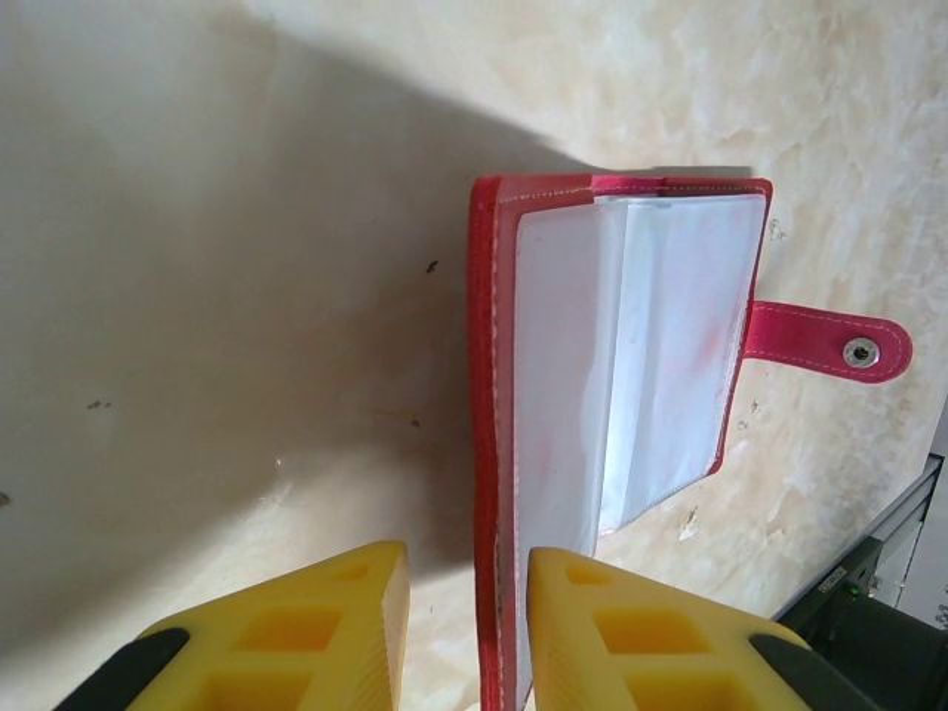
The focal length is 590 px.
(1) What's the move from fingertips to the wallet @ column 616, row 319, per gripper axis? Give it in m. Just the number. Use signs: + is right and up and forward.
Solution: (0.032, 0.024, 0.049)
